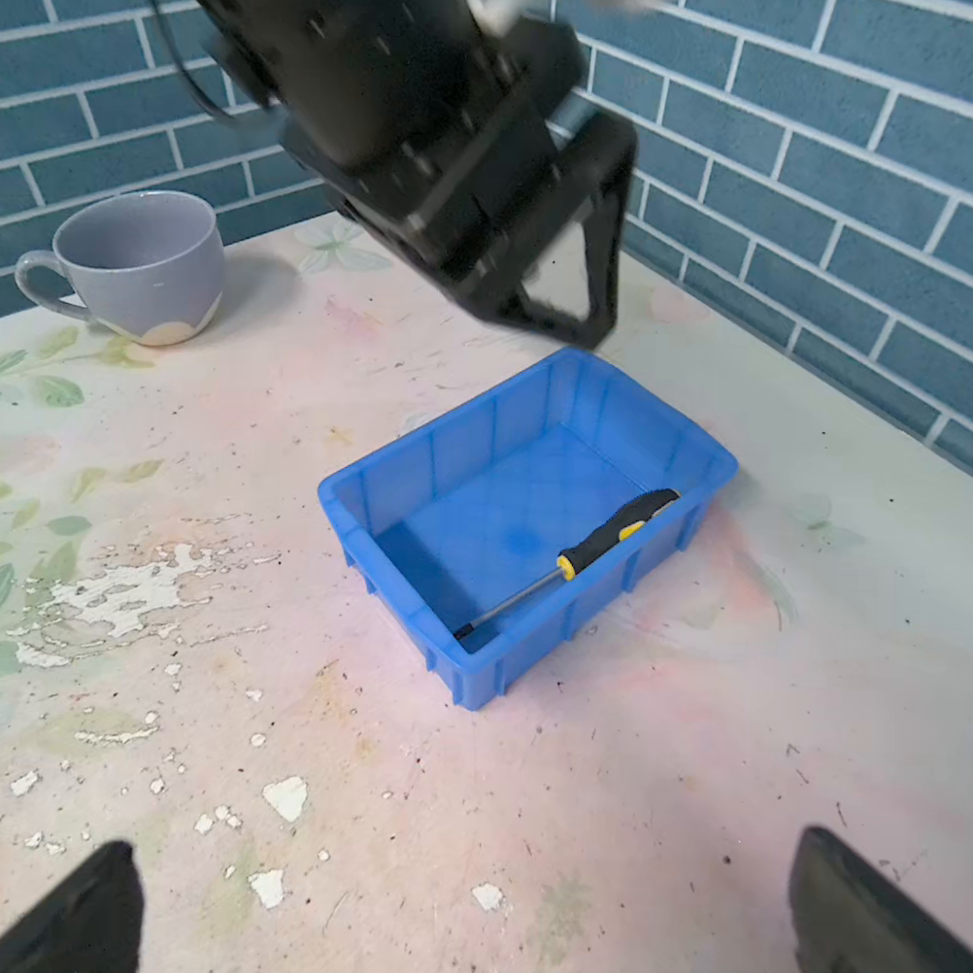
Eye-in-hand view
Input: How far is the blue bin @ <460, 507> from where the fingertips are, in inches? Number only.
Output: 13
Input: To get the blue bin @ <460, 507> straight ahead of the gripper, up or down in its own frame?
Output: down
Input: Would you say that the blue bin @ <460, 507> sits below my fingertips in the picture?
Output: no
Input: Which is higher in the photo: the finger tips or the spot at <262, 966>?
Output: the finger tips
